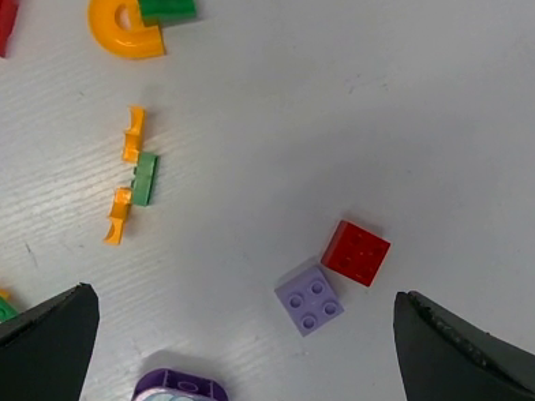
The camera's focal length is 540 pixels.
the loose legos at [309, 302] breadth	3.1 cm
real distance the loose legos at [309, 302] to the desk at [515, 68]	20.6 cm
